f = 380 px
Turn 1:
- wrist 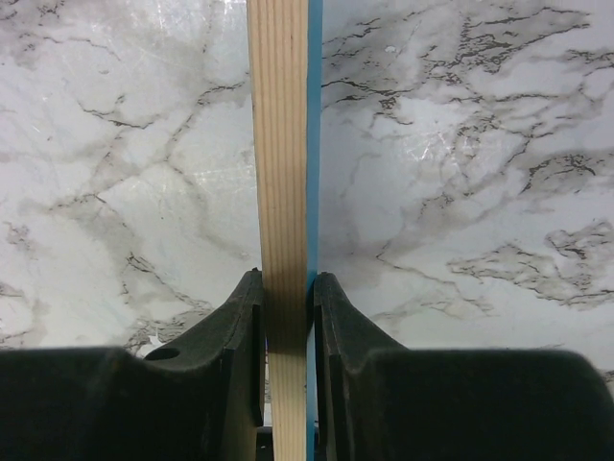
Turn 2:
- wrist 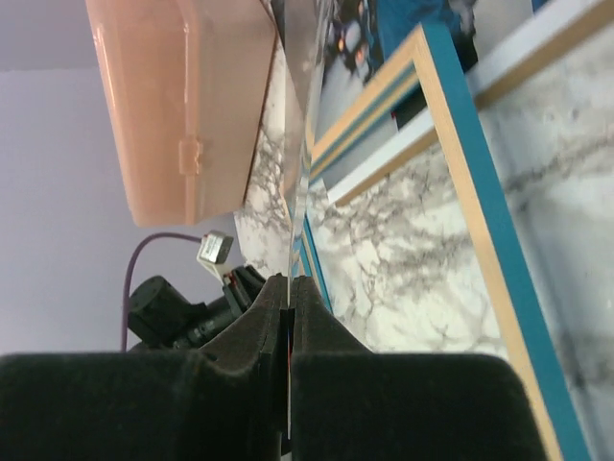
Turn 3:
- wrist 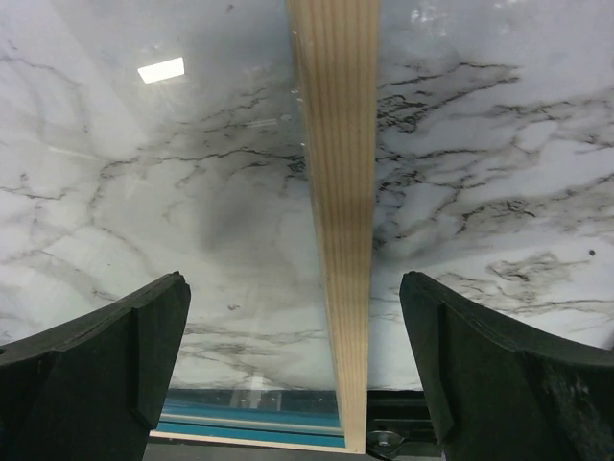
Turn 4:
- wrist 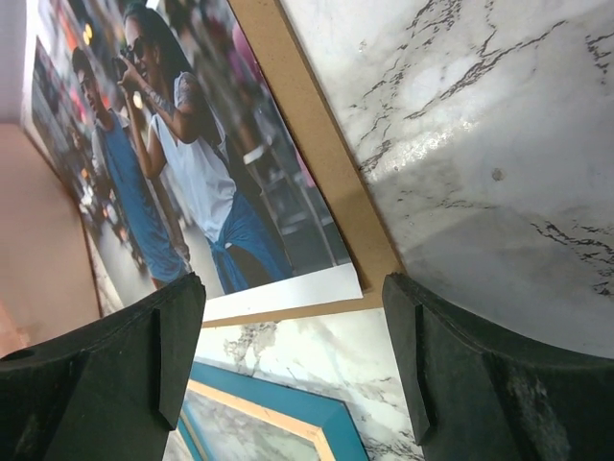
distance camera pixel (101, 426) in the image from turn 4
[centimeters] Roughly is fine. 8
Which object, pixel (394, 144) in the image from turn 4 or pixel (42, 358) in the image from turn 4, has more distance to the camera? pixel (394, 144) in the image from turn 4
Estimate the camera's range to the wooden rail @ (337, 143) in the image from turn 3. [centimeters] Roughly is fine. 10
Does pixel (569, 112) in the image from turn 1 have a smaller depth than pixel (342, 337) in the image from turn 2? no
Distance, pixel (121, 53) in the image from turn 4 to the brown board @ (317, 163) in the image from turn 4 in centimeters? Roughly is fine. 16
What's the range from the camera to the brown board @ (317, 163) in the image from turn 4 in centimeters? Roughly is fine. 16
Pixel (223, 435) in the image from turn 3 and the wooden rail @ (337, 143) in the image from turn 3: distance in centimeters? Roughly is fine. 30
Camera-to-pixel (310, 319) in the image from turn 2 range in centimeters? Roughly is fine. 9
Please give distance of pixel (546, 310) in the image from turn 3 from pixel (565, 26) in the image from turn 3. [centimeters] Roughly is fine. 13
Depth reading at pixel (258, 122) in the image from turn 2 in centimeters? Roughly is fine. 60
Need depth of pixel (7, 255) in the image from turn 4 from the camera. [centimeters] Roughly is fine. 40
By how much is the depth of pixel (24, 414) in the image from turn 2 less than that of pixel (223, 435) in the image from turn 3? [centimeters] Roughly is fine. 28
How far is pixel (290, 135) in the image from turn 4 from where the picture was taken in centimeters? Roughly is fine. 16
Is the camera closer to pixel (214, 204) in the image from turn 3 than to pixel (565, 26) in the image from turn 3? no
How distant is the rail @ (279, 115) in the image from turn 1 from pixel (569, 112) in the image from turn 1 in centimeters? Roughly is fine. 11
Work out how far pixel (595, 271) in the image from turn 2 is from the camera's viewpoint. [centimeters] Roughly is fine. 20
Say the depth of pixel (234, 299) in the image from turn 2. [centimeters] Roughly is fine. 49
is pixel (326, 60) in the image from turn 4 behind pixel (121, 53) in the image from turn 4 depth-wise no
